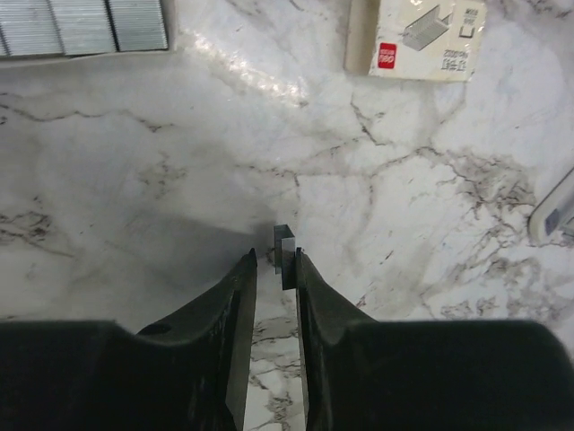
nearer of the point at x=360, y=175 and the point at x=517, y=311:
the point at x=360, y=175
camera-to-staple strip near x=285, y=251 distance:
14.5 centimetres
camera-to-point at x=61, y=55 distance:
9.2 centimetres
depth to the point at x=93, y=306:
12.8 centimetres
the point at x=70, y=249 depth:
11.7 centimetres
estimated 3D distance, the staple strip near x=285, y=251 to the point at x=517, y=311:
26.4 centimetres
